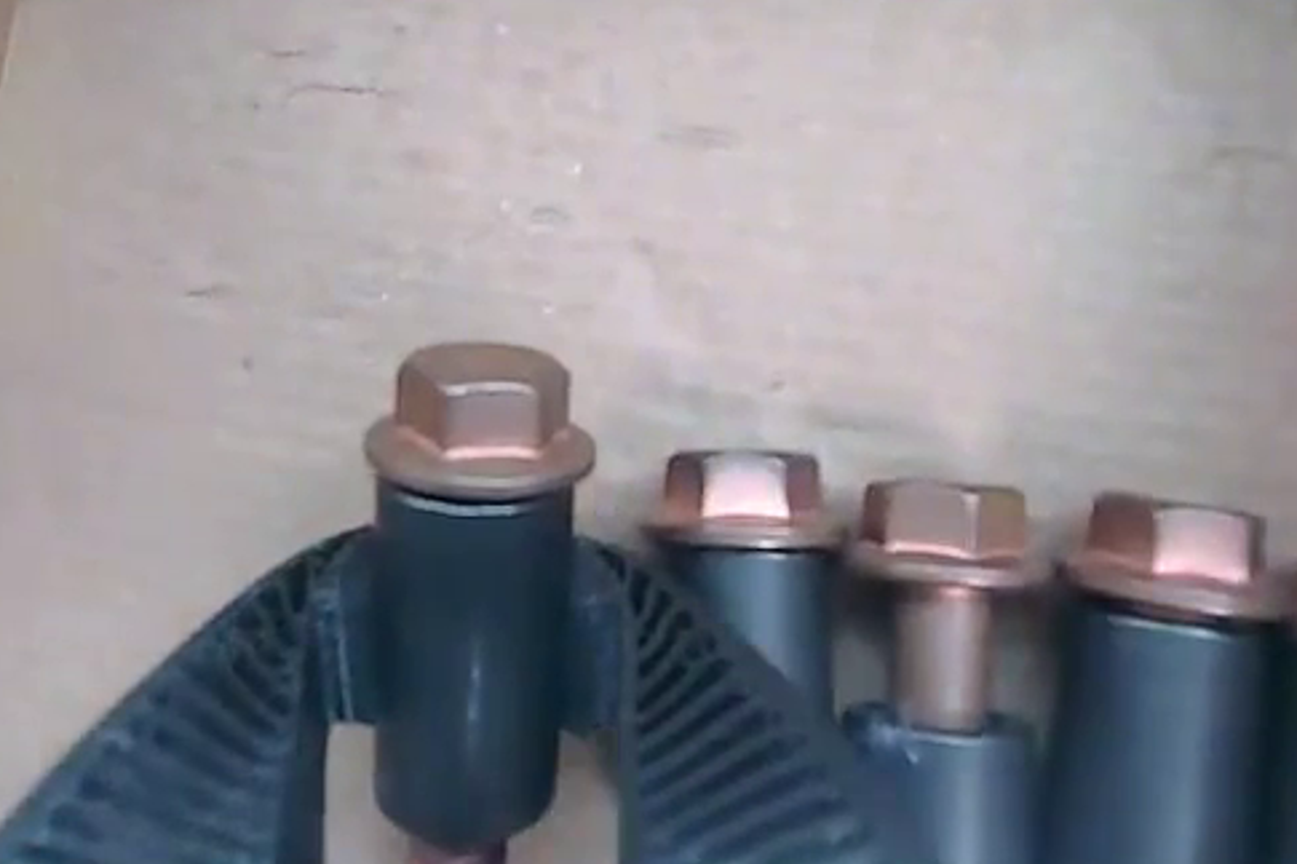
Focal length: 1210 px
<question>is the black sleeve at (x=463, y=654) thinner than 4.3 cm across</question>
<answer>yep</answer>
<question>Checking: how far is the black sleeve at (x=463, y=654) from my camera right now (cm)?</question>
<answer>11.1 cm</answer>
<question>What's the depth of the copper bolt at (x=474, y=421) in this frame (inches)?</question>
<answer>4.3 in</answer>
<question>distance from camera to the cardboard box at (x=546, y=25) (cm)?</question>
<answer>16.5 cm</answer>
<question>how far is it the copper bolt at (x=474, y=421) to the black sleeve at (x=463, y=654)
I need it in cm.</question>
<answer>2.1 cm</answer>
